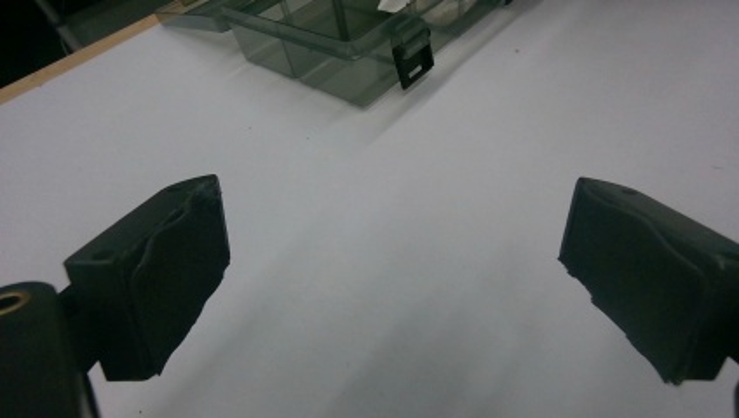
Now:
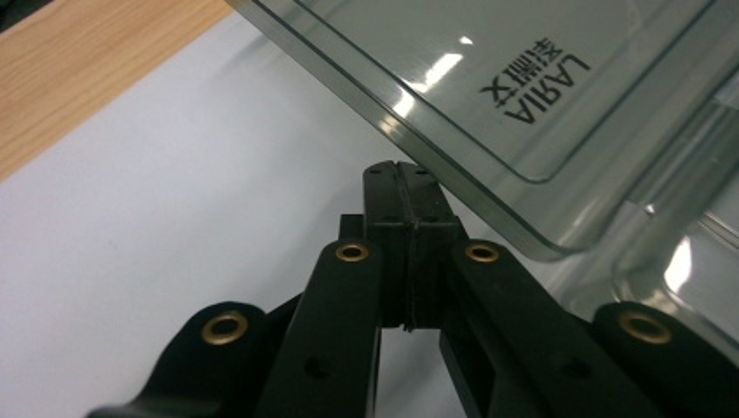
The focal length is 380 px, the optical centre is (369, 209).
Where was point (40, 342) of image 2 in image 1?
[71, 100]
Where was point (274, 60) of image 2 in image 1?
[175, 29]
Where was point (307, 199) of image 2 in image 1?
[175, 56]
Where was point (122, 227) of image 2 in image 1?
[107, 74]
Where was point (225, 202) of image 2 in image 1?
[145, 62]
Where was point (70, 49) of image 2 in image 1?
[100, 53]
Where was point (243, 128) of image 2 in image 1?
[158, 46]
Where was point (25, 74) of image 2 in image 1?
[79, 62]
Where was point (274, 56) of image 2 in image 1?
[176, 29]
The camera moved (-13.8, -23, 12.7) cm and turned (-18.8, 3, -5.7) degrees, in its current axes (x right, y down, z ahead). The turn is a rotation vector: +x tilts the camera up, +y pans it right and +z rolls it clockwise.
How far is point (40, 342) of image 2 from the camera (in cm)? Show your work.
In image 1: (71, 100)
Lens distortion: small
With the camera's turn undone = (71, 100) rotated by (18.8, -3, 5.7) degrees = (-3, -106)
Parallax in y = -106 - 342 = -448 px
Pixels from centre = -106 - 209 = -315 px
Depth = (focal length * move down - pixels from centre * move ahead) / parallax = (380 * (-23) - (-315) * 12.7) / (-448) = (-8740 - (-4000.5)) / (-448) = -4739.5 / (-448) = 10.6 cm
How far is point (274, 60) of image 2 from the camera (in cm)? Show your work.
In image 1: (175, 29)
Lens distortion: small
With the camera's turn undone = (175, 29) rotated by (18.8, -3, 5.7) degrees = (123, -199)
Parallax in y = -199 - 60 = -259 px
Pixels from centre = -199 - 209 = -408 px
Depth = (focal length * move down - pixels from centre * move ahead) / parallax = (380 * (-23) - (-408) * 12.7) / (-259) = (-8740 - (-5181.6)) / (-259) = -3558.4 / (-259) = 13.7 cm
